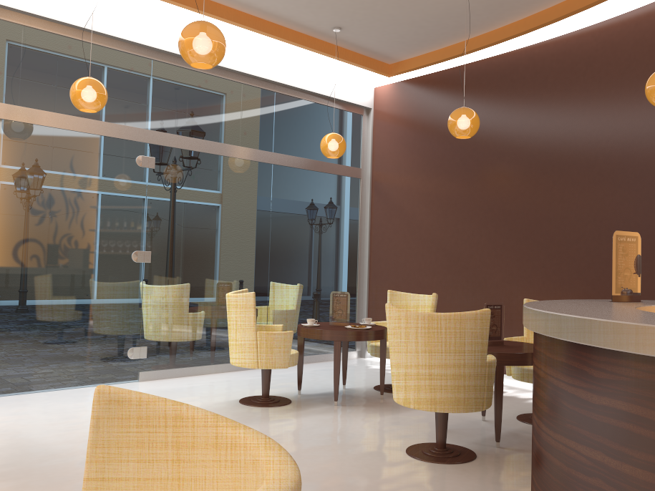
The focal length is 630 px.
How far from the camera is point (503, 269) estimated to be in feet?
23.6

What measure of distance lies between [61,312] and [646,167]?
5.67 meters

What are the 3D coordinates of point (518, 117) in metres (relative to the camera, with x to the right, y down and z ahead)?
(2.16, -1.45, 7.13)

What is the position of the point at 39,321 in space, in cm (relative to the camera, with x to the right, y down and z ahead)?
(-269, 71, 600)

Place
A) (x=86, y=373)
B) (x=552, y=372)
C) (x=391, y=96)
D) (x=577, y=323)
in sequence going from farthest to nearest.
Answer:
(x=391, y=96) → (x=86, y=373) → (x=552, y=372) → (x=577, y=323)

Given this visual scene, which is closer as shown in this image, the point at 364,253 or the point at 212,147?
the point at 212,147

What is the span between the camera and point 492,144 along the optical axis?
7.40 meters

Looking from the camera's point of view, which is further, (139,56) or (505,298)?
(505,298)

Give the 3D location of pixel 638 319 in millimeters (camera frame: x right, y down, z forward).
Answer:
(1105, 263, 2234)

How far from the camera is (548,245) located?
22.1ft

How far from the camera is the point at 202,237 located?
718cm

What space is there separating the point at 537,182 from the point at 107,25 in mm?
4759

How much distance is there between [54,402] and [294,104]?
4.48m

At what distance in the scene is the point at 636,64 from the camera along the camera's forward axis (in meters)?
5.95

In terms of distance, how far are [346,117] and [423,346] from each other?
5.25m

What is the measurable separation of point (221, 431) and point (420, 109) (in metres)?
7.65

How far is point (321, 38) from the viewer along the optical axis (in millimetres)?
7624

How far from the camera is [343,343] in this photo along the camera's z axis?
656 centimetres

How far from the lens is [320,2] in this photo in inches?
259

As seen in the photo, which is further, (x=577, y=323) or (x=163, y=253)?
(x=163, y=253)

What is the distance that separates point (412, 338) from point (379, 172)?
4.97m

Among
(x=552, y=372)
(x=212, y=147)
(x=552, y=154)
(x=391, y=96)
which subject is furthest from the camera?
(x=391, y=96)

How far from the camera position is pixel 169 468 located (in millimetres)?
1134
